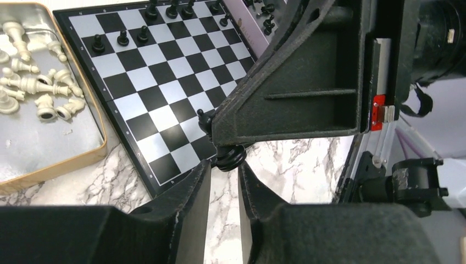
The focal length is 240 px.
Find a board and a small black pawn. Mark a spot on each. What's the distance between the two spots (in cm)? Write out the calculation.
Board: at (165, 77), depth ≈ 35.3 cm
Small black pawn: at (98, 45), depth ≈ 31.4 cm
Offset across the image ≈ 8.6 cm
Depth offset = 35.3 - 31.4 = 3.9 cm
Total distance = √(offset across the image² + depth offset²) = √(8.6² + 3.9²) = 9.4 cm
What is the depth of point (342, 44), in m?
0.13
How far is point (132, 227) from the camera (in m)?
0.04
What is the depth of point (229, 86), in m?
0.40
